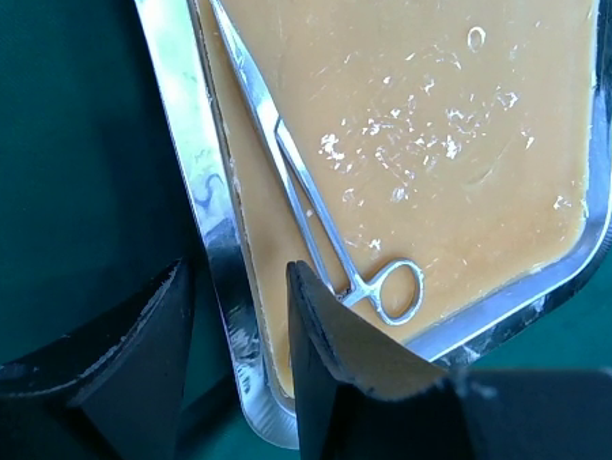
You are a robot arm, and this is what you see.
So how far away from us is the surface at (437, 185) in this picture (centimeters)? ~19.0 centimeters
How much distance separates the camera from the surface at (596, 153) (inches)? ~9.0 inches
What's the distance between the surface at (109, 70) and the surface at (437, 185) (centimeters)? ~11.6 centimeters
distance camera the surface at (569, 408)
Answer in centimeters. ~3.4 centimeters
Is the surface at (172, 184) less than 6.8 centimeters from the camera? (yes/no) No
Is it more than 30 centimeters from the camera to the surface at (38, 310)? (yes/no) No
